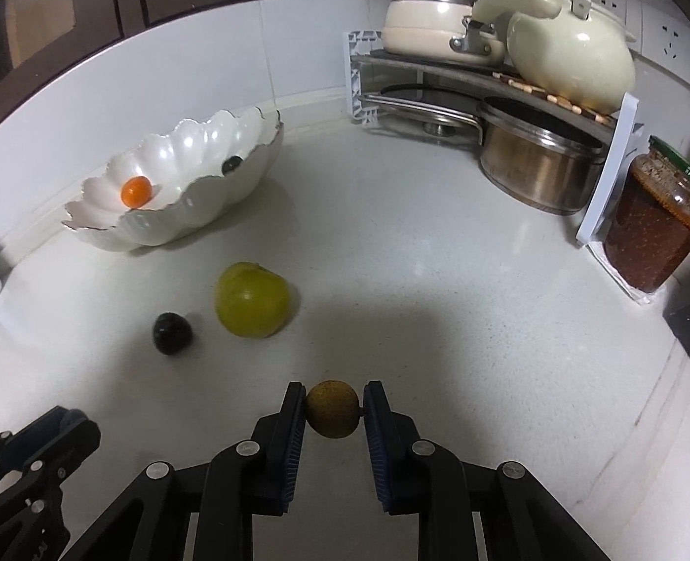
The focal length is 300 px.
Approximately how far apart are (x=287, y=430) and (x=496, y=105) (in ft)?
1.17

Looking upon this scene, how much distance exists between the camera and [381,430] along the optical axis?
0.08 metres

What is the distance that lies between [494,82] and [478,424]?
31.0 centimetres

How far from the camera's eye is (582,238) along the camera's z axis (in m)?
0.23

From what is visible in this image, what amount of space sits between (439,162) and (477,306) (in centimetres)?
23.7

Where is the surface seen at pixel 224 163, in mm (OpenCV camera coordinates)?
(-144, -145, 331)

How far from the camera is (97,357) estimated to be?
0.18 meters

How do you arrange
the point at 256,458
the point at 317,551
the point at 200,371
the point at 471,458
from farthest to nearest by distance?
the point at 200,371
the point at 471,458
the point at 317,551
the point at 256,458

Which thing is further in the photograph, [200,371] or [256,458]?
[200,371]

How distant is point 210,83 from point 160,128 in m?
0.10

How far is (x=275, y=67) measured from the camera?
0.40 metres

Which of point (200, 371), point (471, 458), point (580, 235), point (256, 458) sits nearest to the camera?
point (256, 458)

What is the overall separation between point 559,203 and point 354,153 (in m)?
0.27

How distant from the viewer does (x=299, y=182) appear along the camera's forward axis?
334 millimetres

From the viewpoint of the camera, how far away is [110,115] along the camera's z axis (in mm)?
312

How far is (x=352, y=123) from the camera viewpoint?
48.4 centimetres

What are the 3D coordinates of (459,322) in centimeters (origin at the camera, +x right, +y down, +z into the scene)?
(7.8, 2.7, 19.6)

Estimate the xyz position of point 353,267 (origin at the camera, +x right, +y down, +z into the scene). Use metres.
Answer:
(0.007, -0.010, 0.236)

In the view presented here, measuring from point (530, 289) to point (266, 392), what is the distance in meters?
0.21

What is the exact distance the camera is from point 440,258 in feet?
0.79

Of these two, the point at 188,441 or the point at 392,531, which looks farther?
the point at 188,441

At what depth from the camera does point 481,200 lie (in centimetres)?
30.2
